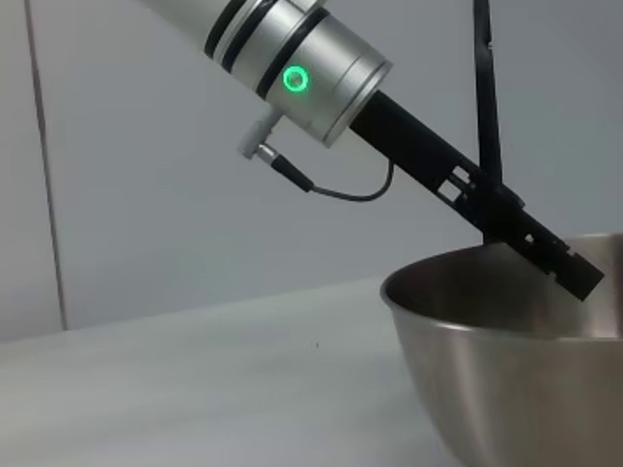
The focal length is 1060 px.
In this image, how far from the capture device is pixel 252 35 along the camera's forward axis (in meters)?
0.53

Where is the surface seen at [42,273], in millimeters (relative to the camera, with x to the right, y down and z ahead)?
(-213, 32, 848)

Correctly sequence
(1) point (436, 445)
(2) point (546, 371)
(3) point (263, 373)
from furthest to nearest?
1. (3) point (263, 373)
2. (1) point (436, 445)
3. (2) point (546, 371)

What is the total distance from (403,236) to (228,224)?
0.17m

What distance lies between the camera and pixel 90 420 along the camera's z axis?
0.65 metres

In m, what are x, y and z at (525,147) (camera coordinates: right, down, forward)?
(0.192, -0.077, 0.946)

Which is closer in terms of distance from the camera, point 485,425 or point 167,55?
point 485,425

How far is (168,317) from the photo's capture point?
896 millimetres

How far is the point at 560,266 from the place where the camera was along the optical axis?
0.56 metres

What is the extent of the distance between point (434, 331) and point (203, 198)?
0.47 m

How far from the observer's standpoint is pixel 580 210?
0.89 meters

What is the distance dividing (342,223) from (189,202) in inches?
5.62

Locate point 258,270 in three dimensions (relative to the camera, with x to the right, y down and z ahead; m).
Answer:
(-0.046, 0.032, 0.919)

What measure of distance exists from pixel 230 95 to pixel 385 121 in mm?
364

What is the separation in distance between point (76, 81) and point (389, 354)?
1.085 feet

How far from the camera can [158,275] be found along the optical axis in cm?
88.4

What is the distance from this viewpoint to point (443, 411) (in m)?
0.47

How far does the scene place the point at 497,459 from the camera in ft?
1.50

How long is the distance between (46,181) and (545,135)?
42.1cm

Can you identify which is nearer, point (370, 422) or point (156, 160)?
point (370, 422)

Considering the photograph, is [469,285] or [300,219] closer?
[469,285]

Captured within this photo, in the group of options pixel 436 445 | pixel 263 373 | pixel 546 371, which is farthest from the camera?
pixel 263 373

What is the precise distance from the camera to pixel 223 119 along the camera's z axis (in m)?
0.89
